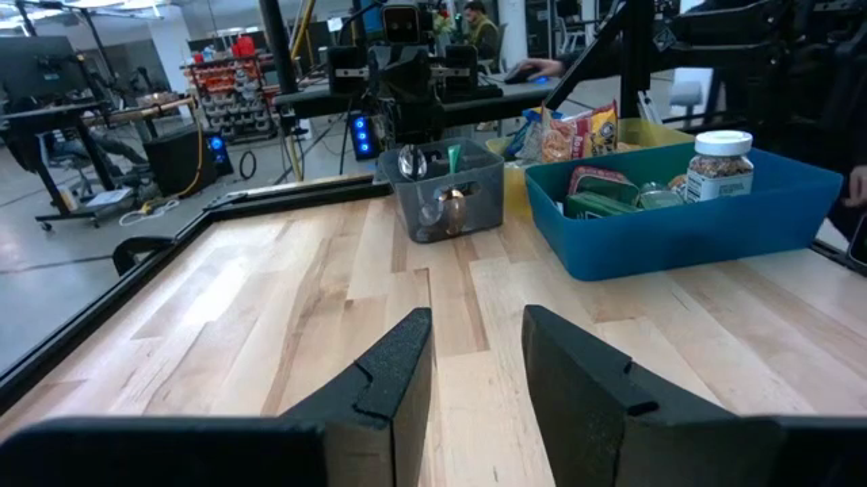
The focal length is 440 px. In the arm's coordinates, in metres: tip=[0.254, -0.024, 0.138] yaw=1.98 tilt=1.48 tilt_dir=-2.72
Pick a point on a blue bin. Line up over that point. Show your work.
Blue bin: at (766, 222)
Where the gripper would land: below the picture
Offset right in the picture ≈ 0.273 m
Offset up in the picture ≈ 0.276 m
Picture right, in the arm's axes = (cos(yaw), sin(yaw)) = (cos(1.98), sin(1.98)) = (-0.398, 0.917)
Picture up, in the arm's axes = (-sin(yaw), cos(yaw)) = (-0.917, -0.398)
Move = offset right × picture right + offset up × picture up = 0.273 × (-0.398, 0.917) + 0.276 × (-0.917, -0.398) = (-0.362, 0.140) m
New position = tip + move = (0.254, -0.024) + (-0.362, 0.140) = (-0.108, 0.116) m
Length of the move = √((-0.362)² + 0.140²) = 0.388 m
Lined up already (within 0.02 m)? 0.388 ≥ 0.02, so no
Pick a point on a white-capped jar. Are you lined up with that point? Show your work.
White-capped jar: at (721, 167)
Where the gripper would land: below the picture
Offset right in the picture ≈ 0.241 m
Offset up in the picture ≈ 0.301 m
Picture right, in the arm's axes = (cos(yaw), sin(yaw)) = (cos(1.98), sin(1.98)) = (-0.398, 0.917)
Picture up, in the arm's axes = (-sin(yaw), cos(yaw)) = (-0.917, -0.398)
Move = offset right × picture right + offset up × picture up = 0.241 × (-0.398, 0.917) + 0.301 × (-0.917, -0.398) = (-0.372, 0.101) m
New position = tip + move = (0.254, -0.024) + (-0.372, 0.101) = (-0.118, 0.077) m
Length of the move = √((-0.372)² + 0.101²) = 0.385 m
Lined up (within 0.02 m)? 0.385 ≥ 0.02, so no
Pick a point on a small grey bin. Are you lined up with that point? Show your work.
Small grey bin: at (435, 223)
Where the gripper would land: below the picture
Offset right in the picture ≈ -0.032 m
Offset up in the picture ≈ 0.405 m
Picture right, in the arm's axes = (cos(yaw), sin(yaw)) = (cos(1.98), sin(1.98)) = (-0.398, 0.917)
Picture up, in the arm's axes = (-sin(yaw), cos(yaw)) = (-0.917, -0.398)
Move = offset right × picture right + offset up × picture up = -0.032 × (-0.398, 0.917) + 0.405 × (-0.917, -0.398) = (-0.359, -0.191) m
New position = tip + move = (0.254, -0.024) + (-0.359, -0.191) = (-0.105, -0.215) m
Length of the move = √((-0.359)² + (-0.191)²) = 0.407 m
Lined up (within 0.02 m)? 0.407 ≥ 0.02, so no
